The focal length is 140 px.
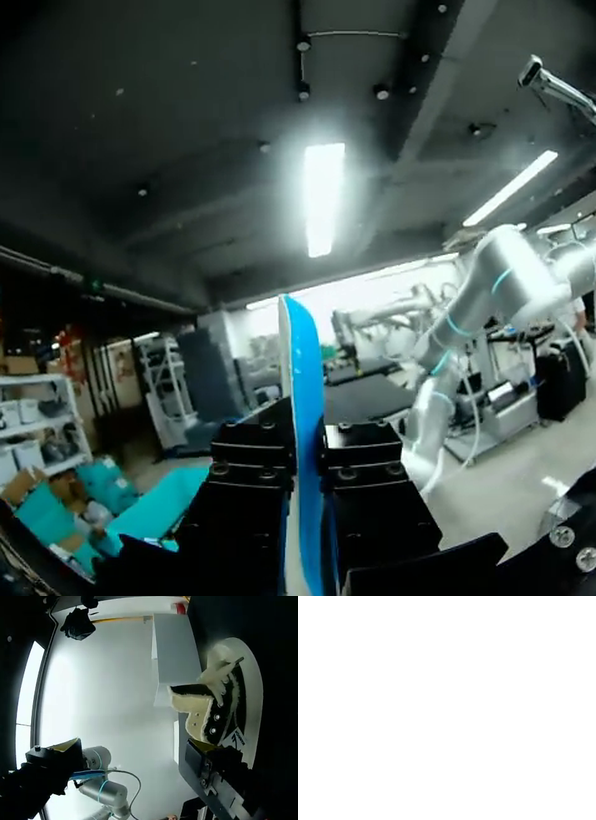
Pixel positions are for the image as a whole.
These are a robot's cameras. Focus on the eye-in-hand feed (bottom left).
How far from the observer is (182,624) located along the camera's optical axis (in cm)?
45.7

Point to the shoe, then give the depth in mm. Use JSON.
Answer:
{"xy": [221, 703], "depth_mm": 181}

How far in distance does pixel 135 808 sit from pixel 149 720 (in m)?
1.19

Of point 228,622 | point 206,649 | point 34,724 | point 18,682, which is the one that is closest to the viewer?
point 228,622

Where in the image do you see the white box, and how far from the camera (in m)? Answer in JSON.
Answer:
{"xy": [178, 655], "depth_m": 0.426}

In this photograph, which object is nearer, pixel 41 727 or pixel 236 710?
pixel 236 710

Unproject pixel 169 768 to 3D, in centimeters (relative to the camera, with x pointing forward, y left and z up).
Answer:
(160.5, -25.3, -72.8)

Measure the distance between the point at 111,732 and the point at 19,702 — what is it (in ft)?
4.16

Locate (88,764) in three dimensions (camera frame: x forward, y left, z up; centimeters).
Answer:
(39.7, 18.6, -18.3)

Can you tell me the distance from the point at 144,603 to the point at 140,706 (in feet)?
5.33

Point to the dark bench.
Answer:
(295, 665)

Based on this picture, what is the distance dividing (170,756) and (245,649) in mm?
1601

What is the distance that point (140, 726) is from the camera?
1658mm

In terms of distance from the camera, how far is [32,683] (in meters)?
1.46

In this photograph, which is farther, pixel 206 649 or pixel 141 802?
pixel 141 802

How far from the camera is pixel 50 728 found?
161.2 cm

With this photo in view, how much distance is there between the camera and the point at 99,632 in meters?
1.85

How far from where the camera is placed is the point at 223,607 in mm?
221

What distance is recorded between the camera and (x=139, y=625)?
1849 millimetres

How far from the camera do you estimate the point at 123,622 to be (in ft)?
6.09
